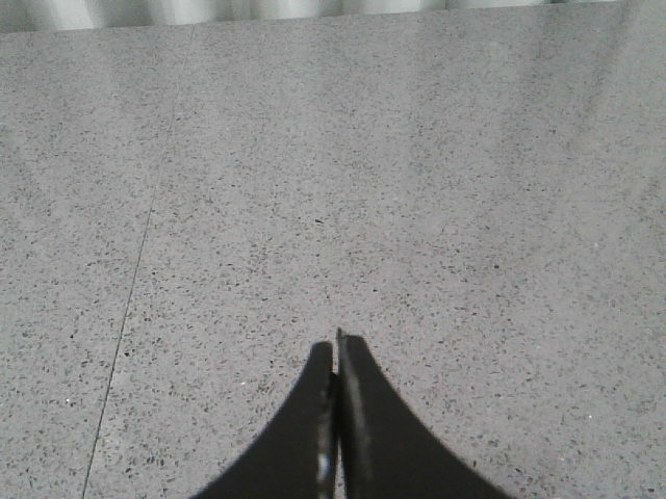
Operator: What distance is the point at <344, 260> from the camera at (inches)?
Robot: ~13.6 in.
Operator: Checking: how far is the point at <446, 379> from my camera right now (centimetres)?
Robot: ~28.3 cm.
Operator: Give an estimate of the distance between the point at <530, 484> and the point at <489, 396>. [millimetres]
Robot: ~46 mm.
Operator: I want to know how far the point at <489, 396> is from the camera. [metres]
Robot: ~0.276 m.
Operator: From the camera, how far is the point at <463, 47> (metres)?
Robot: ~0.565 m.
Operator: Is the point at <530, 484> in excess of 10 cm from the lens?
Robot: Yes.
